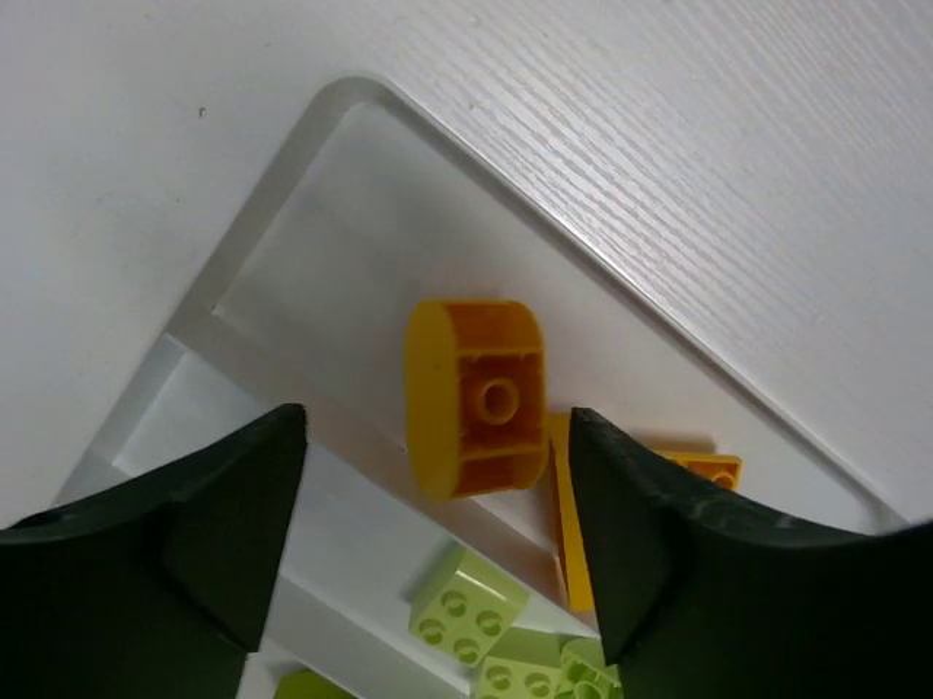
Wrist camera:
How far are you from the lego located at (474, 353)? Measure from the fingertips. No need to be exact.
2 cm.
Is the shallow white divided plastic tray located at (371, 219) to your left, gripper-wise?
Yep.
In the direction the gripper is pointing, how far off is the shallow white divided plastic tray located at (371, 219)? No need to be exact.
8 cm.
